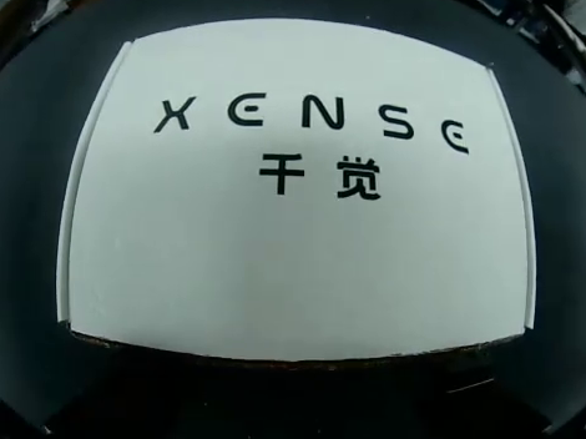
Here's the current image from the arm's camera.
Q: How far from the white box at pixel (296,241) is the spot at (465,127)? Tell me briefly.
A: roughly 9.3 cm
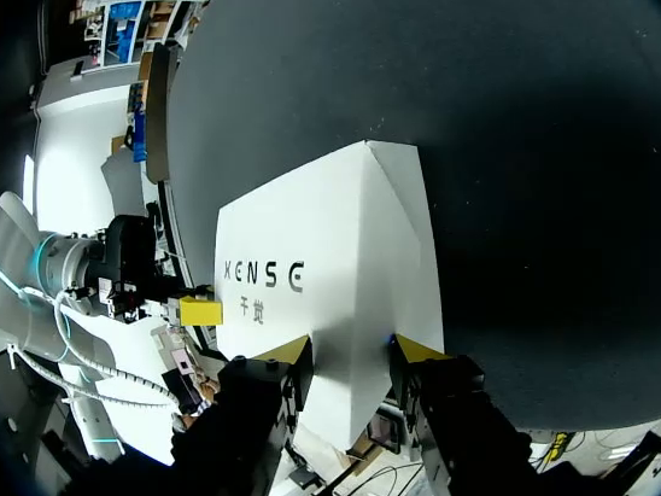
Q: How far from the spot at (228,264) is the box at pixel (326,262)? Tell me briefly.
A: roughly 12.7 cm
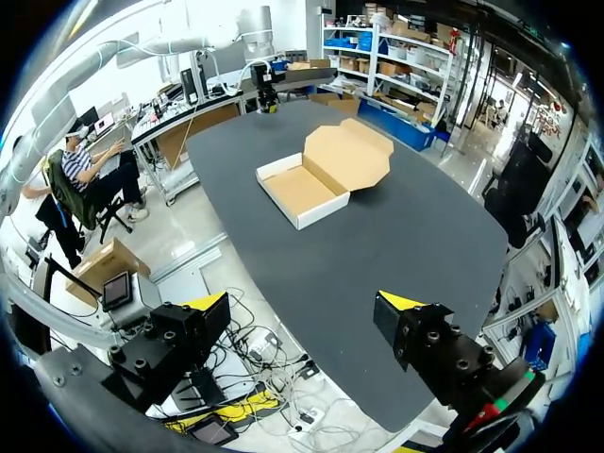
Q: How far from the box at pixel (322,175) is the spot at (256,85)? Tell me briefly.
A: roughly 41.9 cm
